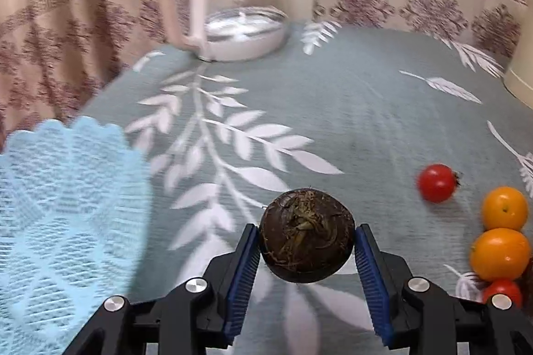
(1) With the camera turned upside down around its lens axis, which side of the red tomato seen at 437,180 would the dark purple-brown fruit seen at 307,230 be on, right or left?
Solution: right
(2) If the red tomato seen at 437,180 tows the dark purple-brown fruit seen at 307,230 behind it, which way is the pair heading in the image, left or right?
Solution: right
